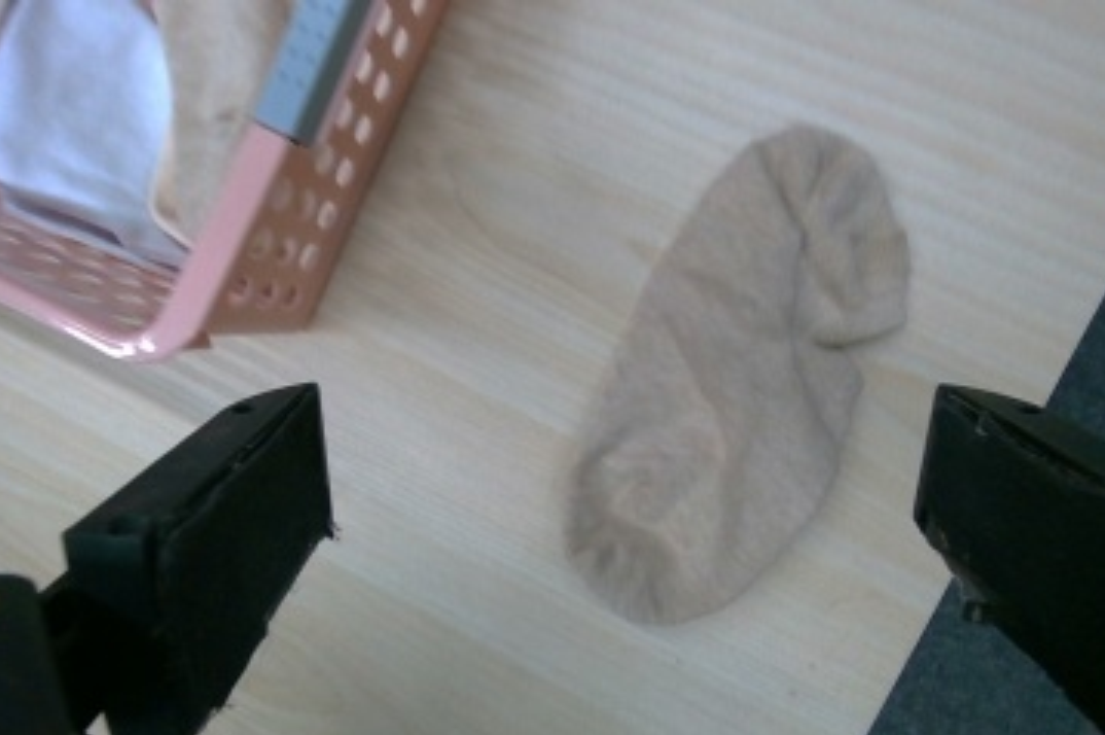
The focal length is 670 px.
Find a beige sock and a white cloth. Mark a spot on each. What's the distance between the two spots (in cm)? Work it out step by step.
Beige sock: pixel (702, 470), depth ~ 22.9 cm
White cloth: pixel (66, 125), depth ~ 21.9 cm
Gap in the image plane ~ 24.0 cm
Depth gap = 22.9 - 21.9 = 1.0 cm
Straight-line distance = sqrt(gap in the image plane**2 + depth gap**2) = sqrt(24.0**2 + 1.0**2) = 24.0 cm
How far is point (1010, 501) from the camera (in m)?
0.075
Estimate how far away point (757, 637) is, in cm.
22.9
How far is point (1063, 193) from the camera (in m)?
0.214
